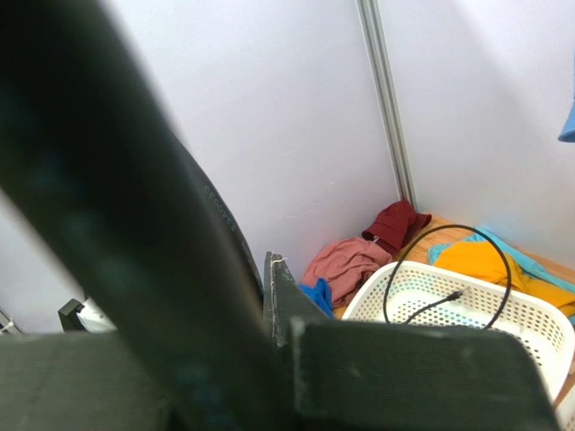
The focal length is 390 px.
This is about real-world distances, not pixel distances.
<question>How far is the spot at (x=496, y=206) to the spot at (x=413, y=104)? Answer in a sentence.</question>
<answer>The estimated distance from the spot at (x=413, y=104) to the spot at (x=496, y=206) is 30.8 cm.</answer>
<question>I need to know: is the spot at (x=371, y=130) over 50 cm from the camera? (yes/no)</question>
<answer>Yes.</answer>
<question>Which of the two, the spot at (x=496, y=206) or the spot at (x=321, y=239), is further from the camera? Answer in a sentence.</question>
<answer>As for the spot at (x=496, y=206) and the spot at (x=321, y=239), the farther away is the spot at (x=321, y=239).</answer>
<question>The spot at (x=251, y=188) is how far from the camera? Answer in a sentence.</question>
<answer>The spot at (x=251, y=188) has a depth from the camera of 93.0 cm.</answer>
<question>Quick check: how far is the spot at (x=309, y=116) from the spot at (x=439, y=234)? Answer in a sentence.</question>
<answer>The spot at (x=309, y=116) and the spot at (x=439, y=234) sit about 47.1 cm from each other.</answer>
